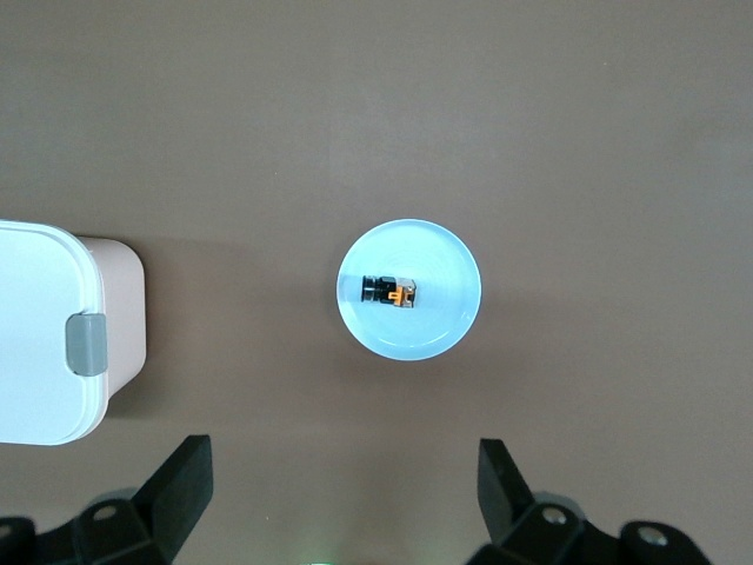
**Which one, up or down in the camera frame, makes the tool point straight at the shiny blue plate at (417, 250)? Answer in JSON.**
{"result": "up"}

**The shiny blue plate at (417, 250) is on the left or the right of the end effector? Answer in JSON.**
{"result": "right"}

**What forward distance along the gripper's axis separates the fingertips from the shiny blue plate at (417, 250)? (Unit: centimeters) Answer in JSON.**
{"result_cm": 44.0}

